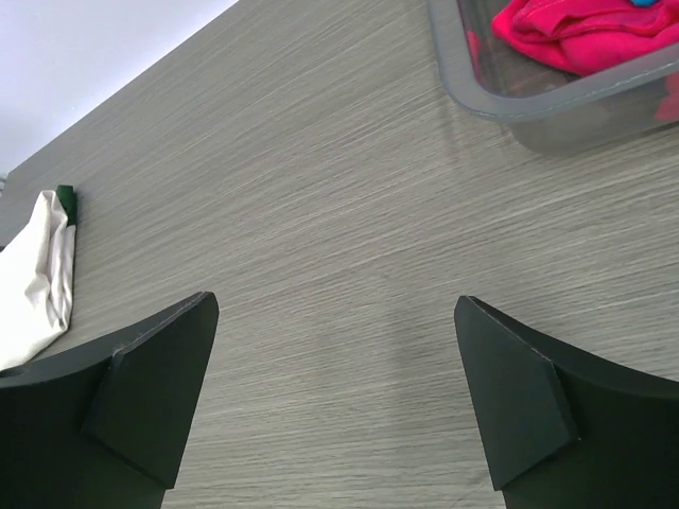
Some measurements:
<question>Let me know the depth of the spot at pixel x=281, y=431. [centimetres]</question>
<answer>Around 27.9 centimetres</answer>
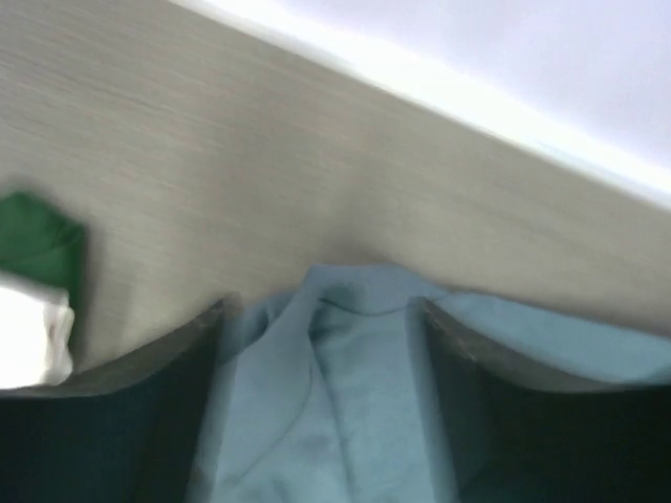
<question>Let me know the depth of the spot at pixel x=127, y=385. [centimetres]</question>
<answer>Around 6.9 centimetres</answer>
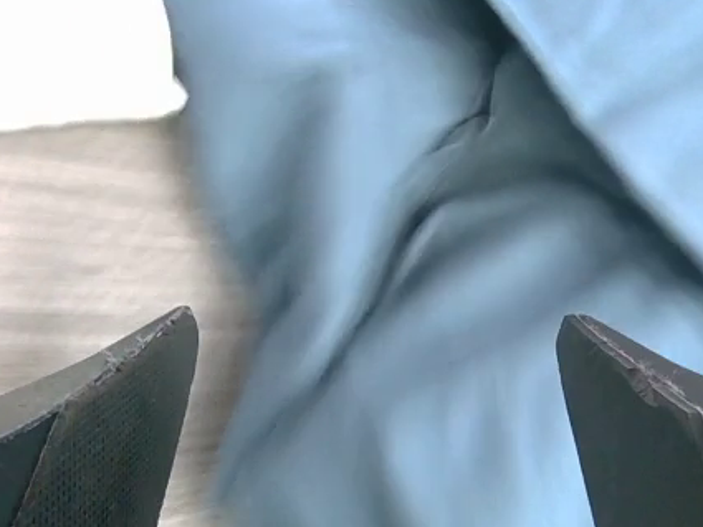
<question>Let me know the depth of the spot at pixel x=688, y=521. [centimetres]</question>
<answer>Around 8.5 centimetres</answer>
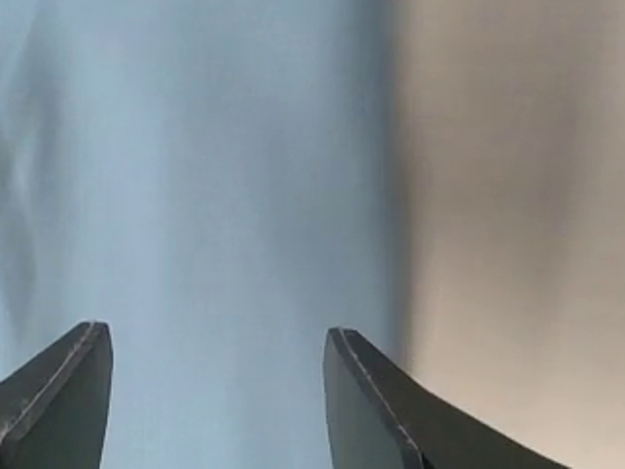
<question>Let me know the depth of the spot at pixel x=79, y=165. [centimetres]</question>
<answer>Around 24.5 centimetres</answer>
